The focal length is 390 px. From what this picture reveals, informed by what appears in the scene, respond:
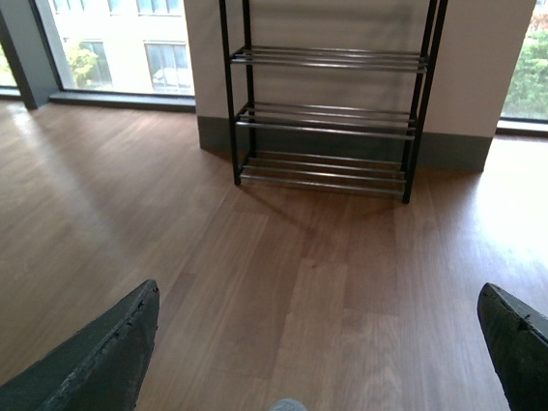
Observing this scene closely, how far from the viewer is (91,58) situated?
1661mm

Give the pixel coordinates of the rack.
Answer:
(331, 62)

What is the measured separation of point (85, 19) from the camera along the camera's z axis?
1581 millimetres

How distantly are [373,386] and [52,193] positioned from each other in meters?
0.98

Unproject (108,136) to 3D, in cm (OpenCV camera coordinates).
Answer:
(-60.1, -25.0, 141.8)

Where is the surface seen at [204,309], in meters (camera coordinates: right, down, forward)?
(-0.132, 0.200, 0.739)

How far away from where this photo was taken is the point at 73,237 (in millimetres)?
932

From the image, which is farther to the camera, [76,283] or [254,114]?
[254,114]

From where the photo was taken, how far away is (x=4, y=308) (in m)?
0.76

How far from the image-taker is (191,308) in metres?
0.74

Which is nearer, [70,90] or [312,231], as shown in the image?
[312,231]

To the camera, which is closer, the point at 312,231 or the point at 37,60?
the point at 312,231

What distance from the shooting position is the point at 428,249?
2.836 feet

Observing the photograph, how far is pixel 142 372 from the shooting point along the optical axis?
0.296ft

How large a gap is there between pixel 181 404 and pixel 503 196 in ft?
3.17

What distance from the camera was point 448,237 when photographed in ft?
2.96

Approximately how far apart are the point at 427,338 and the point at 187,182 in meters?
0.76

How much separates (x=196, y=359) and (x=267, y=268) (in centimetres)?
24.5
